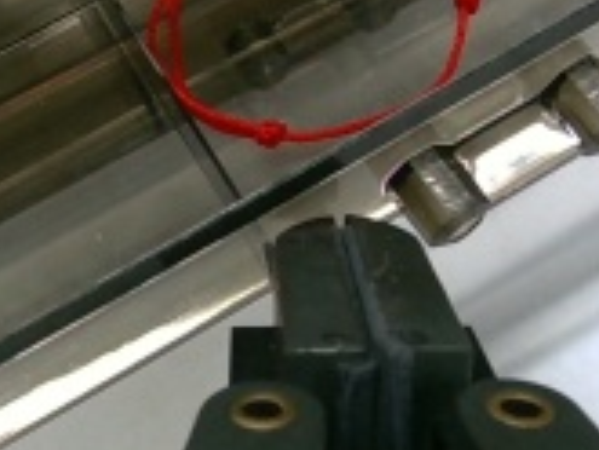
pixel (571, 332) range from camera: 146 millimeters
pixel (491, 34) range from camera: 176 millimeters
pixel (212, 45) vs pixel (328, 179) farther: pixel (212, 45)
pixel (295, 45) minus pixel (317, 350) depth: 95 millimeters
estimated depth of pixel (531, 208): 158 millimeters
measured distance pixel (571, 332) to pixel (531, 208): 26 millimeters
